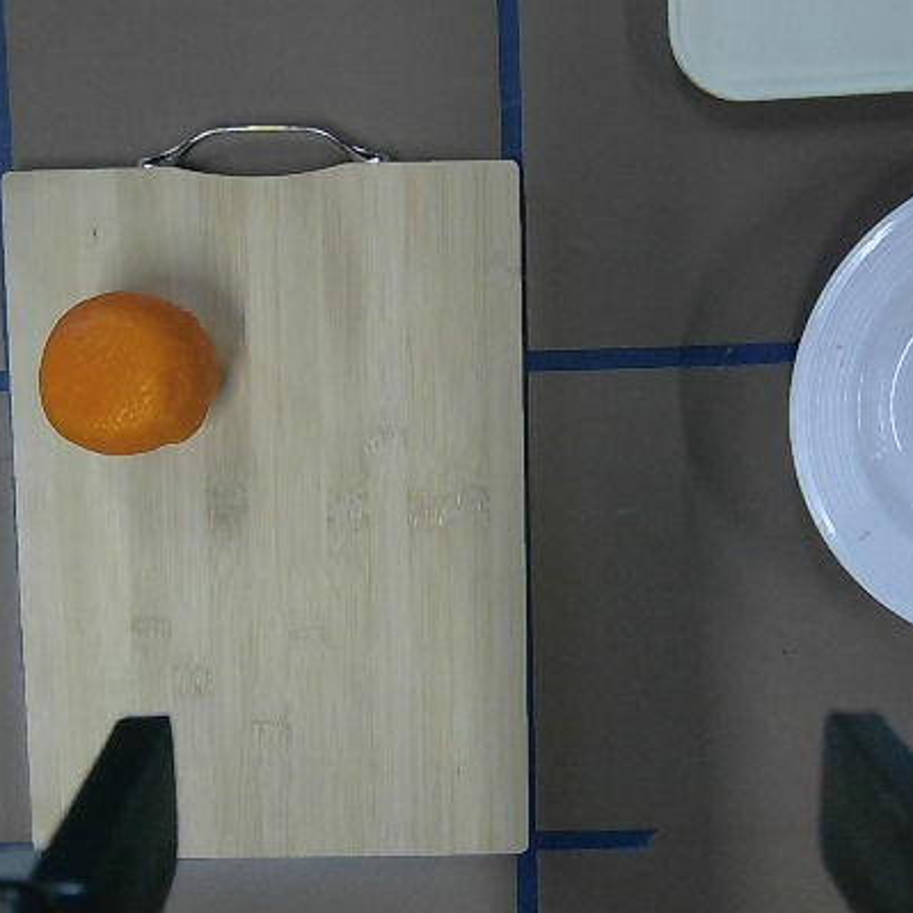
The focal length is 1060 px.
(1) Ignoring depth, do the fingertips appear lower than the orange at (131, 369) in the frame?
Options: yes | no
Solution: yes
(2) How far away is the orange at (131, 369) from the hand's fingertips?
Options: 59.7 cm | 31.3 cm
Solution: 31.3 cm
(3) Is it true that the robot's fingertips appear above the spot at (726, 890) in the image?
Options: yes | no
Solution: yes
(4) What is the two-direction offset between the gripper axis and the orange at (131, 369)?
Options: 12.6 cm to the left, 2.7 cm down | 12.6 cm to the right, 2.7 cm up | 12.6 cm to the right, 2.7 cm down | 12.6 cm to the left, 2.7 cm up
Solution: 12.6 cm to the left, 2.7 cm up
